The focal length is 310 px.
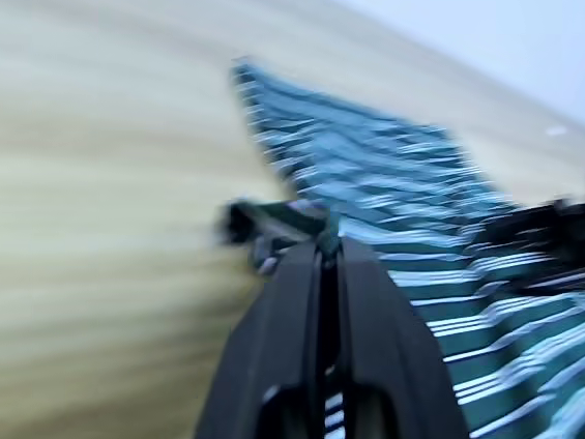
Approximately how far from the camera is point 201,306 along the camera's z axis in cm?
14.5

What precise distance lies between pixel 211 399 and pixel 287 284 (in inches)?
1.08

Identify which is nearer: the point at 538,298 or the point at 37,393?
the point at 37,393

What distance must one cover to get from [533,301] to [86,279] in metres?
0.30

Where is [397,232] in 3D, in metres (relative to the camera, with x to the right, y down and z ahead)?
(0.078, 0.010, 0.230)

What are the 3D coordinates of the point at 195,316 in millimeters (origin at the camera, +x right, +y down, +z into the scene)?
(-44, 44, 141)

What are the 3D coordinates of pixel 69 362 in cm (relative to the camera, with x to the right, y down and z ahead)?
(-8.0, 5.2, 11.3)

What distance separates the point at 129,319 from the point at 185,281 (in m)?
0.03

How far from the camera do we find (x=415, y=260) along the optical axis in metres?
0.22

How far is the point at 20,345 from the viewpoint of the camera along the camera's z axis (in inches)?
4.33

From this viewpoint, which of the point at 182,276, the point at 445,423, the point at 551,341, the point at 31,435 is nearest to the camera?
the point at 445,423

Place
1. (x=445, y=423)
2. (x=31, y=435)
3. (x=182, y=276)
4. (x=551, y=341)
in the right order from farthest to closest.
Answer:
(x=551, y=341)
(x=182, y=276)
(x=31, y=435)
(x=445, y=423)

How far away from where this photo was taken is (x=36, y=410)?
0.335ft

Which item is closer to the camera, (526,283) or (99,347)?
(99,347)

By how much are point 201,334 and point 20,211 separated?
0.301 feet

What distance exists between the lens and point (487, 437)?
0.15 m

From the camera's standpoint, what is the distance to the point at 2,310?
114 millimetres

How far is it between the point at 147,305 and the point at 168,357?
24 mm

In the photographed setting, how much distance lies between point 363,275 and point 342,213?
0.15 metres

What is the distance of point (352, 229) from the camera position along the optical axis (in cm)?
21.3

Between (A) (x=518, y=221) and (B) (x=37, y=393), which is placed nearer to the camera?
(B) (x=37, y=393)

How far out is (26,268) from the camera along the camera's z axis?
0.12 metres

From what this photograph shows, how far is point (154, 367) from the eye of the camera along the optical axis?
0.12 m
